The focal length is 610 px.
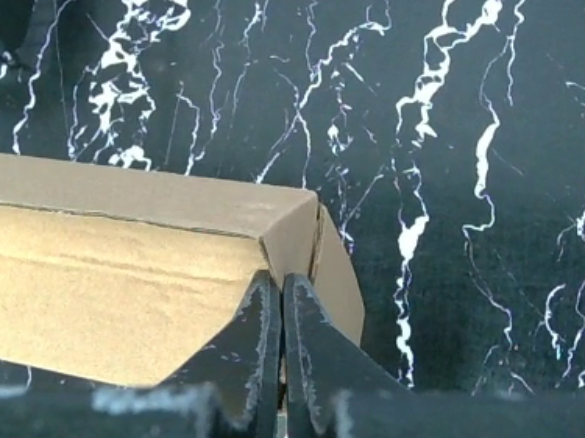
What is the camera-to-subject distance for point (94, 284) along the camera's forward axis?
0.178m

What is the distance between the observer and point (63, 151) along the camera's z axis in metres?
0.419

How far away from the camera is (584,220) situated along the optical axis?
0.343 metres

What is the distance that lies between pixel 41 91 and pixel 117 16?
78mm

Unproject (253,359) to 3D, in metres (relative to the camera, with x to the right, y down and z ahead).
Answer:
(-0.006, 0.021, 0.091)

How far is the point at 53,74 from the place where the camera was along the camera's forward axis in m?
0.441

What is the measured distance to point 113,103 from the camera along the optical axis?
424 millimetres

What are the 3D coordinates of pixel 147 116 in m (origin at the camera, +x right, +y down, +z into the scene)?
(-0.099, -0.070, 0.416)

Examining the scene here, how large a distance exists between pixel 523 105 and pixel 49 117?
0.319 metres

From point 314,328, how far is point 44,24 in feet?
1.428

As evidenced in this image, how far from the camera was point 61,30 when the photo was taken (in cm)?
45.3

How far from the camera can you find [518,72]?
0.378 m

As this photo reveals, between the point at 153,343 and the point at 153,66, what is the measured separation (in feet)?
0.980

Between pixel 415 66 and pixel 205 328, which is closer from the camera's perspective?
pixel 205 328

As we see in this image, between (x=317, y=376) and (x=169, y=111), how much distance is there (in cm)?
35.3

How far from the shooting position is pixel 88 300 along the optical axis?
0.179 m

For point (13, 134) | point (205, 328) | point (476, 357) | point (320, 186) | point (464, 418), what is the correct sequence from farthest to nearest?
point (13, 134)
point (320, 186)
point (476, 357)
point (205, 328)
point (464, 418)

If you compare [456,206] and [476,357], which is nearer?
[476,357]

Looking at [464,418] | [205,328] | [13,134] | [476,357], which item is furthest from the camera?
[13,134]

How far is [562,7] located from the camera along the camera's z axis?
387 millimetres

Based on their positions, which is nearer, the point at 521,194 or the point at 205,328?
the point at 205,328

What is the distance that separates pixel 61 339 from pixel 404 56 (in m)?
0.293

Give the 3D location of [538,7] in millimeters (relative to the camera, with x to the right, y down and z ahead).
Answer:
(158, -137, 390)
